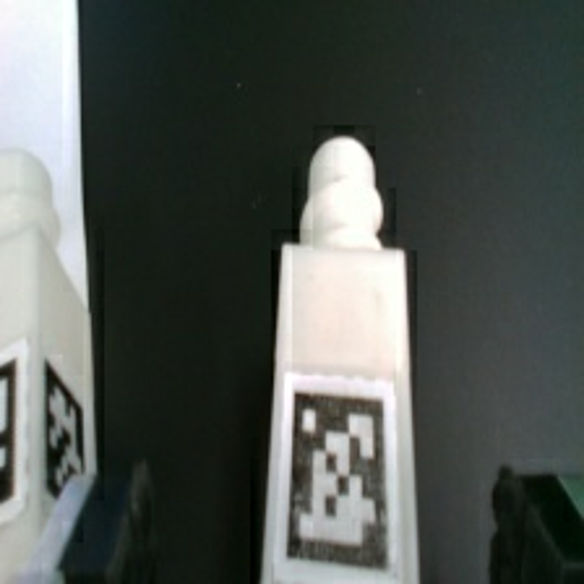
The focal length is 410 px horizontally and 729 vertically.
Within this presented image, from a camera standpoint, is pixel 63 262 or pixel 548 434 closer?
pixel 548 434

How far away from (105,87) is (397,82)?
0.118 m

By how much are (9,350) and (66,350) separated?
0.056 feet

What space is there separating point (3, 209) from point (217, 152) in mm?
68

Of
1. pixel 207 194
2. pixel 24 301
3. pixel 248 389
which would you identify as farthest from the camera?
pixel 207 194

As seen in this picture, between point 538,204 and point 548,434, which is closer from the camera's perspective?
point 548,434

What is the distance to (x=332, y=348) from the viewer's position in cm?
9.5

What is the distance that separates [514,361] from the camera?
0.124 m

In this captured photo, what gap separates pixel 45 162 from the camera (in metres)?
0.156

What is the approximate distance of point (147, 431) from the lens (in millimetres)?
123

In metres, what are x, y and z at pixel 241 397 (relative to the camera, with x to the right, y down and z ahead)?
(-0.017, 0.019, 0.125)

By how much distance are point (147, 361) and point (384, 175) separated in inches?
3.48

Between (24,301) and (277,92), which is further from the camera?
(277,92)

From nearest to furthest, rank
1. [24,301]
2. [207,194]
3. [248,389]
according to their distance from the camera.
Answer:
[24,301], [248,389], [207,194]

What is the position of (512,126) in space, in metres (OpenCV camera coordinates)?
(0.079, -0.033, 0.152)

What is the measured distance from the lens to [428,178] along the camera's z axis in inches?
5.79

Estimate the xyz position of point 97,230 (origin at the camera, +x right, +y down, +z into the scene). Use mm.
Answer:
(-71, -11, 147)

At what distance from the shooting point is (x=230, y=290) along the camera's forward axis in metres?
0.137

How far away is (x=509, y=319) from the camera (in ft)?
0.422

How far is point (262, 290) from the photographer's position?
0.448 feet

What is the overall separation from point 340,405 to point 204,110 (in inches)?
3.97

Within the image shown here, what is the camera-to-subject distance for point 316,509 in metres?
0.084

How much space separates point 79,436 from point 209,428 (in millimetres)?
35
